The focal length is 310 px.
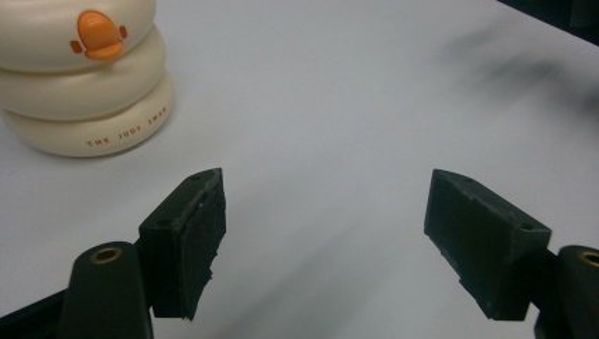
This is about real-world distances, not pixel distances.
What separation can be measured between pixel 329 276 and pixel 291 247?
28mm

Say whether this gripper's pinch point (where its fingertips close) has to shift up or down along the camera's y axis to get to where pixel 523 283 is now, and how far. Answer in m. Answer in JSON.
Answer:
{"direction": "down", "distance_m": 0.018}

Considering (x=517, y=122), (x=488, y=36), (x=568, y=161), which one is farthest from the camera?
(x=488, y=36)

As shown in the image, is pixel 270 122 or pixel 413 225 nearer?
pixel 413 225

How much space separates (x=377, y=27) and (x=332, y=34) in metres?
0.067

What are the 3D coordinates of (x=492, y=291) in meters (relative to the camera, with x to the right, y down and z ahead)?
(0.046, 0.029, 0.072)

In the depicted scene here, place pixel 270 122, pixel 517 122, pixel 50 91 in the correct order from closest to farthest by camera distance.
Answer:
pixel 50 91, pixel 270 122, pixel 517 122

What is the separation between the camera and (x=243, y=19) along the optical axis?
0.337 metres

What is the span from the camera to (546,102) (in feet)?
1.082

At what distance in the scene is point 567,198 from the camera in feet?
0.824

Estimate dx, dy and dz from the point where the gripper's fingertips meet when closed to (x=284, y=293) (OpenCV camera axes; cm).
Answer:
(-1.8, 6.2, 6.0)

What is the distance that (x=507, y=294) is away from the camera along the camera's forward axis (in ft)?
0.230

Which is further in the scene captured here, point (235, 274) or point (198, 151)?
point (198, 151)

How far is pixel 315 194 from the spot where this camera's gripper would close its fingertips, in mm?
103

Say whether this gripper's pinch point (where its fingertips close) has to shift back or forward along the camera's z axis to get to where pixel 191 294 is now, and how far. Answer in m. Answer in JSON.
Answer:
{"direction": "back", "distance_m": 0.042}

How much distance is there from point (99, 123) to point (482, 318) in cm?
25.6

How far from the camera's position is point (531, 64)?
0.375 meters

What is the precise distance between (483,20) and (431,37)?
0.120 meters

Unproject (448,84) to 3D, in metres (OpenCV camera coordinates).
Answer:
(0.157, -0.091, 0.322)

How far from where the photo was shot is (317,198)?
21.4 cm

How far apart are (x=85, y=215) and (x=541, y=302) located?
21.5 centimetres

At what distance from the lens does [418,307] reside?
180mm

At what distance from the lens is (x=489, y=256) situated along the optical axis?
0.073 m

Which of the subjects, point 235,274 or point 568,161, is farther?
point 568,161

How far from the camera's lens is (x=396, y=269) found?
192 mm

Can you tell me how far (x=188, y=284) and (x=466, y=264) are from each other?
0.232 feet

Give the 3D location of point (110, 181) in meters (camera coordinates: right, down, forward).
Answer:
(-0.122, 0.008, 0.198)
